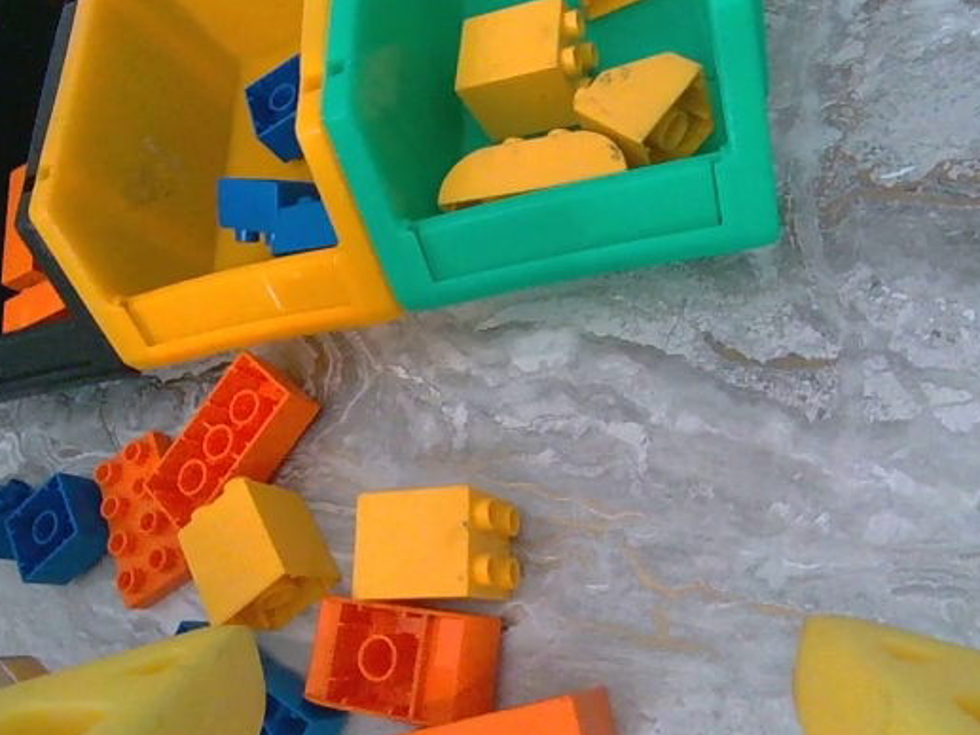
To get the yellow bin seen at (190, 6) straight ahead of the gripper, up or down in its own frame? Up.
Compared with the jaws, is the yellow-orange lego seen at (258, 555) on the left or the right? Left.
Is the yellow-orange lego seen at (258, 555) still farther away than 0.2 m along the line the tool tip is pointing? No.
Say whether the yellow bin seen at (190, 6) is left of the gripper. Yes.
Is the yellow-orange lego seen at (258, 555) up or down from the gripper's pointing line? Down.
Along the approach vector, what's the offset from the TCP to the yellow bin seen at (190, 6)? 29.9 cm.
